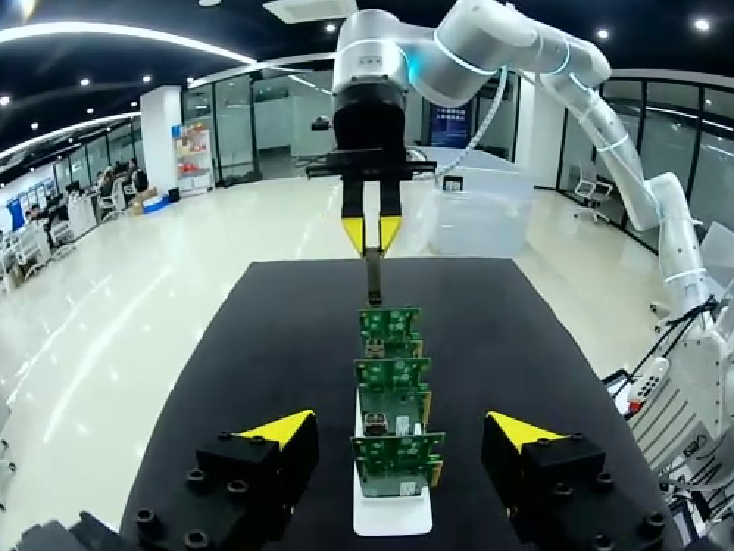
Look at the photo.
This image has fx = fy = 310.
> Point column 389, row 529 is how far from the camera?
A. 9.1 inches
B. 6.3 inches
A.
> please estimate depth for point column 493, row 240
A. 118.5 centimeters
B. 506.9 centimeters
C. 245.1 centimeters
C.
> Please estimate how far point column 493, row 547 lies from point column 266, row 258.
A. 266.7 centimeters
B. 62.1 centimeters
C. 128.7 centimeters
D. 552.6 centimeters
A.
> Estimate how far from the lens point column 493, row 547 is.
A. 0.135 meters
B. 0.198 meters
B.
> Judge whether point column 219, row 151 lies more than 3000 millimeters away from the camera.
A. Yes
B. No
A.
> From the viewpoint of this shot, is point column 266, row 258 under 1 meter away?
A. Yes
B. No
B.
